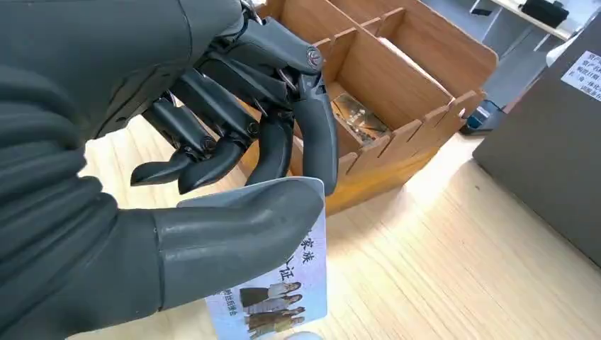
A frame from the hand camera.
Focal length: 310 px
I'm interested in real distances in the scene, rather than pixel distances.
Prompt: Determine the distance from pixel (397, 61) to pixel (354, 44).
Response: 4.5 centimetres

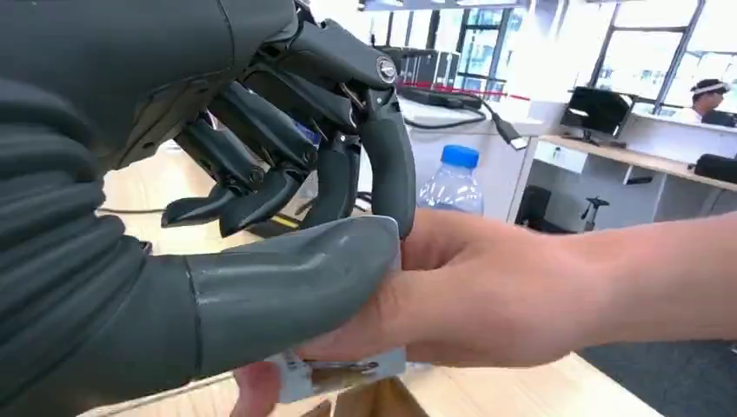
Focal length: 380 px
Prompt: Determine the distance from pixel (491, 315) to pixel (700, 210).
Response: 271.2 centimetres

